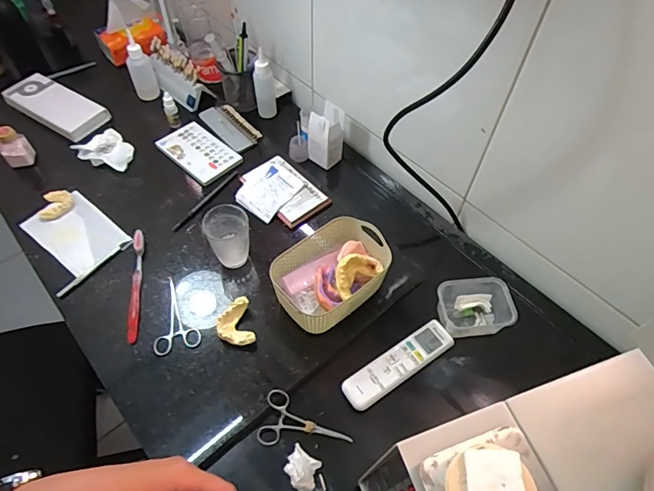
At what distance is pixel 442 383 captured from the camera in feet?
2.088

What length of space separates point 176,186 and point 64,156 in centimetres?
25.9

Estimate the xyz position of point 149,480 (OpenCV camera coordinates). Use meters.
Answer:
(-0.134, 0.177, 0.332)

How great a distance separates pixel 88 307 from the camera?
26.37 inches

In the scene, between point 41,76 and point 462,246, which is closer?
point 462,246

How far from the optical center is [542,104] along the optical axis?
567 mm

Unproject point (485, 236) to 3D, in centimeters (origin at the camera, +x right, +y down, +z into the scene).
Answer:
(27.5, -1.6, 76.3)

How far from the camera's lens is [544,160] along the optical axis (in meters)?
0.617

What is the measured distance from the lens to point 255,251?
767mm

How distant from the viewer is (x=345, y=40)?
0.999 meters

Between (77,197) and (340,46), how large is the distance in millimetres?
640

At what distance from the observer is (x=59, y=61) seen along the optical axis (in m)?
1.298

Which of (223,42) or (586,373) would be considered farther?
(223,42)

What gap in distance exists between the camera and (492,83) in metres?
0.595

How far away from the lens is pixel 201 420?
579mm

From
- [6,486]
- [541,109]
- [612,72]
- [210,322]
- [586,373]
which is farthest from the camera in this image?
[210,322]

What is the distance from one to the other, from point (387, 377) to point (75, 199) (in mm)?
622

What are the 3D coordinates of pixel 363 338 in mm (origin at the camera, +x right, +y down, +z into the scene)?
(55, 140, 660)

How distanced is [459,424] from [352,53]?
0.879 metres

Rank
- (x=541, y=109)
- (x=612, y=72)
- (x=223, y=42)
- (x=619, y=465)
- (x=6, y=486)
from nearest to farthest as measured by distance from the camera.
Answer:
1. (x=6, y=486)
2. (x=619, y=465)
3. (x=612, y=72)
4. (x=541, y=109)
5. (x=223, y=42)

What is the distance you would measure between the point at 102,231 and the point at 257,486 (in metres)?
0.486

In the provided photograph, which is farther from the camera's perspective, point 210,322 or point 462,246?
point 210,322

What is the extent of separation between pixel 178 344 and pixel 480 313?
461mm
